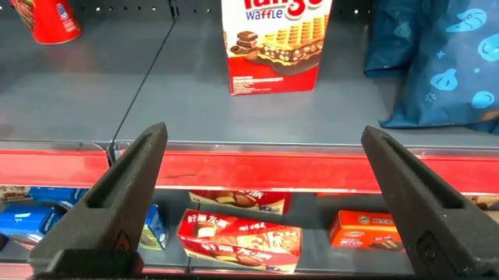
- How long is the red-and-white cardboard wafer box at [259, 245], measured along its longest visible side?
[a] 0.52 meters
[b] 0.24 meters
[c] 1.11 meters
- [b] 0.24 meters
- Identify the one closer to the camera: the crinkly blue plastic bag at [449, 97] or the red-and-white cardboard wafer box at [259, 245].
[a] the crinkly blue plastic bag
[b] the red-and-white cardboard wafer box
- [a] the crinkly blue plastic bag
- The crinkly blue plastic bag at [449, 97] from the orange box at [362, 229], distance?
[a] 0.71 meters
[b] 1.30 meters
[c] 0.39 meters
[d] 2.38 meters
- [c] 0.39 meters
